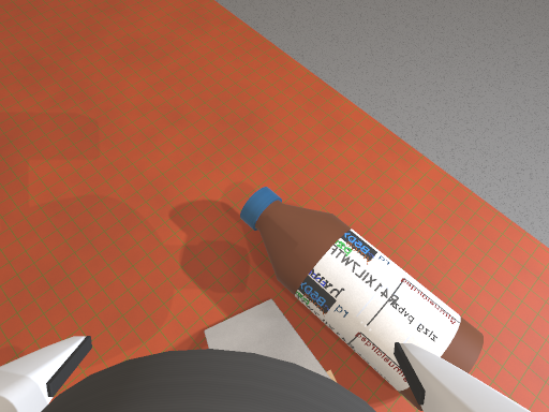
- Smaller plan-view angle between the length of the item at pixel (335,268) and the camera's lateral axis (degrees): 43 deg
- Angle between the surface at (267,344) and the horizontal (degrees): 48 deg
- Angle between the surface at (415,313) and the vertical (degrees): 87 deg
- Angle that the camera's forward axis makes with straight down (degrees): 28 deg
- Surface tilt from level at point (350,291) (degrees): 26 deg
